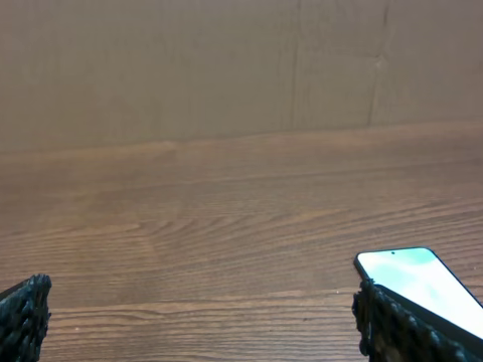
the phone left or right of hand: Right.
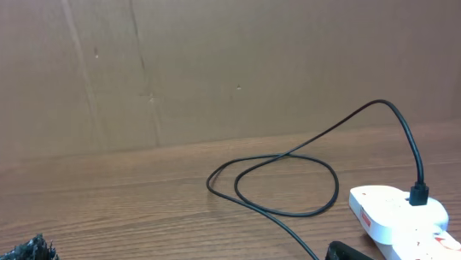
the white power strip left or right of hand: Right.
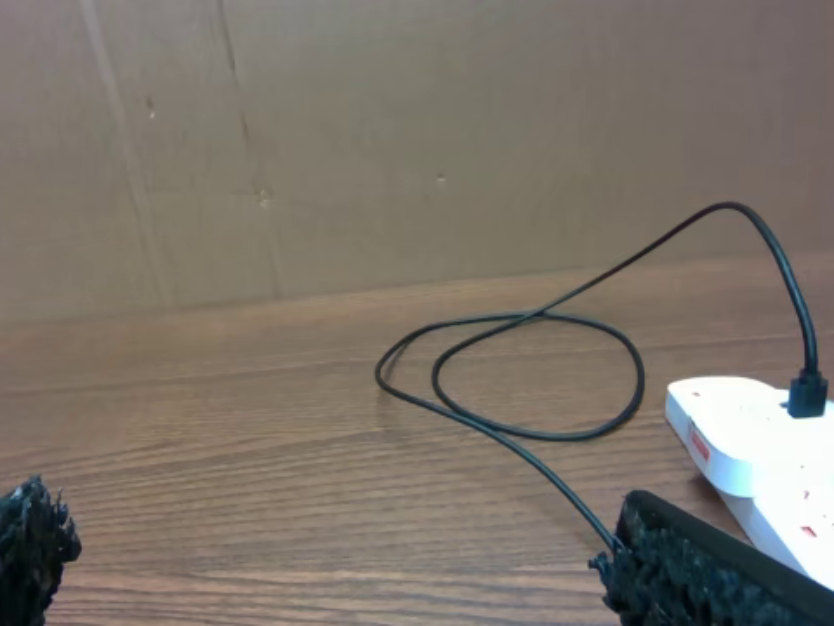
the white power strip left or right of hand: Right.
